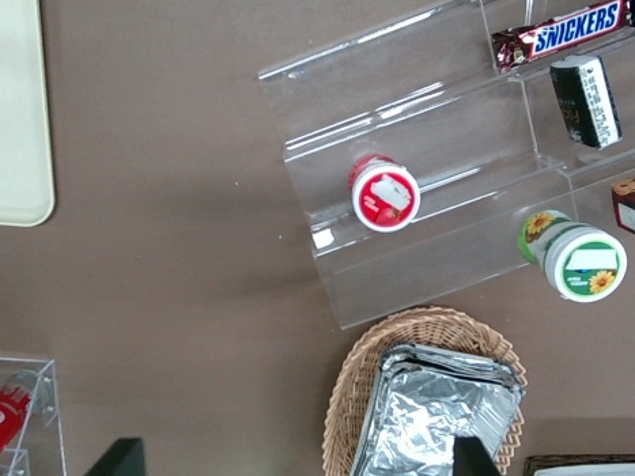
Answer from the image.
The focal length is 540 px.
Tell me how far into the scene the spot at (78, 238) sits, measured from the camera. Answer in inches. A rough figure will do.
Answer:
24
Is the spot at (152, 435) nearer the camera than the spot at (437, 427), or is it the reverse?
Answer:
spot at (437, 427)
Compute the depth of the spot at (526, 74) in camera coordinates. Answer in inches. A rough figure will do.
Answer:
20
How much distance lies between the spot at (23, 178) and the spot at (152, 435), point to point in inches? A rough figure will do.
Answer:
13
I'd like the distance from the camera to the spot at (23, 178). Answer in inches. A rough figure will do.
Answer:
23
